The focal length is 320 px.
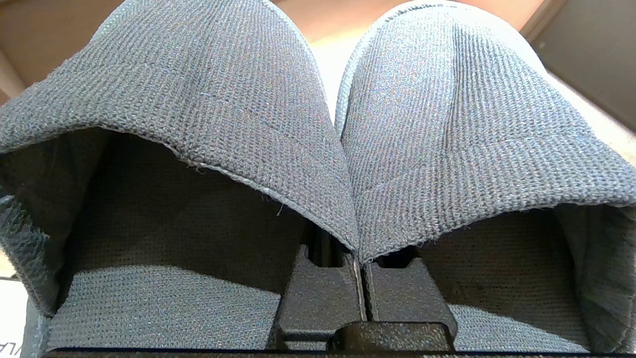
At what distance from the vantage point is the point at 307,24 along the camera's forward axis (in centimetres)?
93.4

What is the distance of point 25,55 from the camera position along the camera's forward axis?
788 mm

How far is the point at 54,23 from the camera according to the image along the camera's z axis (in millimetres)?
830

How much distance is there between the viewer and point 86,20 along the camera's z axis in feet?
2.770

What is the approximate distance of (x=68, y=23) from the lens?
83.4 cm

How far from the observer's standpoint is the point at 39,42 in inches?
31.64

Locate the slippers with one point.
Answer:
(318, 124)
